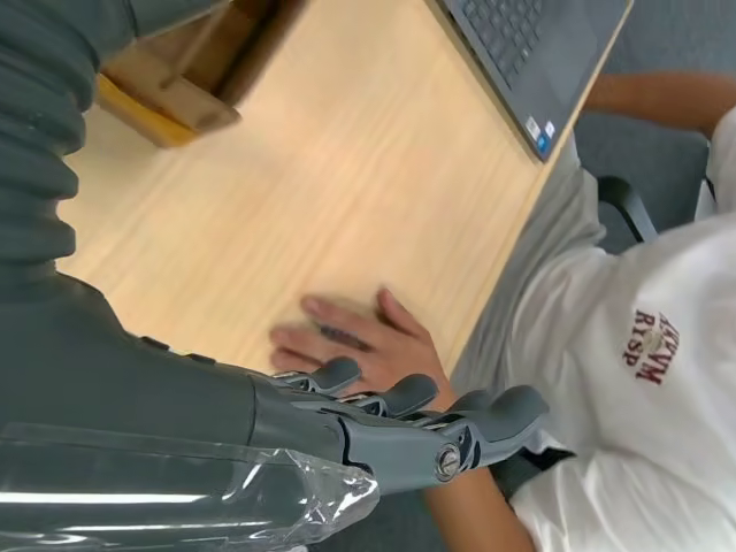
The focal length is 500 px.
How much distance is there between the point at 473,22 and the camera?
471 mm

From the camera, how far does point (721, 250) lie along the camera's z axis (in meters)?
0.591

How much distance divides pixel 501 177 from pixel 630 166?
180.1 cm

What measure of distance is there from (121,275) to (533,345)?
0.592 meters

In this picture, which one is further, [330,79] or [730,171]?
[730,171]

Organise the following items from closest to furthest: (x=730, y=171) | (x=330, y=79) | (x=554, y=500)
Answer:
1. (x=330, y=79)
2. (x=554, y=500)
3. (x=730, y=171)

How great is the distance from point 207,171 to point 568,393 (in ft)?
1.761

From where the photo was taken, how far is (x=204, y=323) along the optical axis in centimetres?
36.8

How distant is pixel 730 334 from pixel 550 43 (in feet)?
1.268

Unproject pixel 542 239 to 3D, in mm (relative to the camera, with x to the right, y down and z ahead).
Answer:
(289, -60, 801)

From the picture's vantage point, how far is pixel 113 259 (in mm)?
332

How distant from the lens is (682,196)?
2269 mm

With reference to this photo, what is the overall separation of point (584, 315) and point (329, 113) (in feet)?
1.547

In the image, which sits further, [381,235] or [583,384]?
[583,384]

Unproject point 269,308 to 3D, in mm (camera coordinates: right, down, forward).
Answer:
(-76, 26, 395)

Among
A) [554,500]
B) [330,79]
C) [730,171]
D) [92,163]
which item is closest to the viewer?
[92,163]

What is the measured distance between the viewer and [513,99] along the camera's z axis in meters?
0.514

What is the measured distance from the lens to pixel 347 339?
42.1 cm

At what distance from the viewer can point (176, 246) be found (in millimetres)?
352

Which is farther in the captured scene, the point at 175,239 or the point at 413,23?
the point at 413,23

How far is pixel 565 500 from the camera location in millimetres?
500

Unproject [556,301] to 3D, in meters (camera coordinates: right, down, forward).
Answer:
(0.289, 0.040, 0.740)

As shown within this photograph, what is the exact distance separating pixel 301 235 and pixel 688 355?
0.459 meters
